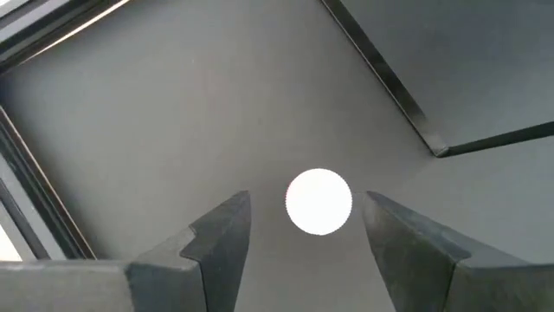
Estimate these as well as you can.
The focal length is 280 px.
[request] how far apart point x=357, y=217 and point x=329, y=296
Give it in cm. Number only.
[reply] 5
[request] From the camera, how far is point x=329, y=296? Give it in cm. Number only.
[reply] 18
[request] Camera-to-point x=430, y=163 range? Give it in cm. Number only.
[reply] 19
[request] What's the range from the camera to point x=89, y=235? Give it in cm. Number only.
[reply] 17
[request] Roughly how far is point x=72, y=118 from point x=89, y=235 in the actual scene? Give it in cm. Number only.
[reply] 8
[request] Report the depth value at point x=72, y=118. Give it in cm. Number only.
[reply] 18
